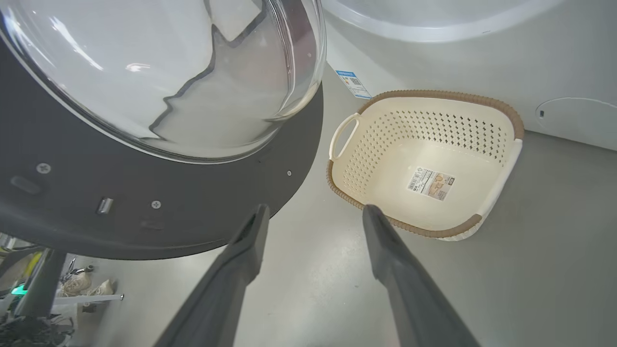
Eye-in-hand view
What's nearer the camera in this picture, the spot at pixel x=137, y=84 or the spot at pixel x=208, y=217? Going with the spot at pixel x=137, y=84.
Give the 3D distance separating the spot at pixel x=295, y=88 and the spot at pixel x=208, y=217. About 151 mm.
I want to know how far the spot at pixel x=103, y=214 is from the camera. Estimated at 165 mm.
Along the camera's optical axis, how much farther is the spot at pixel x=486, y=126 than the spot at pixel x=295, y=88? About 116 mm.
I'd like the distance from the camera to the spot at pixel x=68, y=45. 137 mm, roughly.
